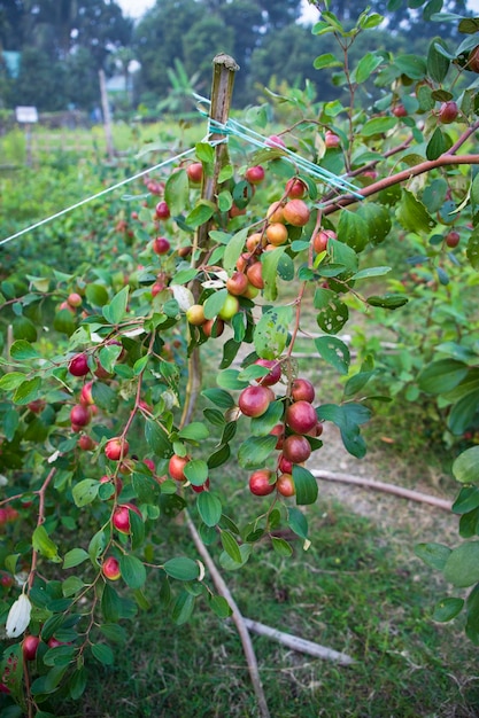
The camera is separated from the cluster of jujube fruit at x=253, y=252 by 73.3 centimetres.
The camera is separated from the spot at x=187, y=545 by 138.0 centimetres.
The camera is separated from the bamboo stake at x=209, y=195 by 83.7 centimetres.
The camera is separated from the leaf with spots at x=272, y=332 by 64.8 centimetres.
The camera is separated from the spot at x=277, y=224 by 72.6 centimetres.
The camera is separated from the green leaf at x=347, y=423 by 70.0 centimetres.
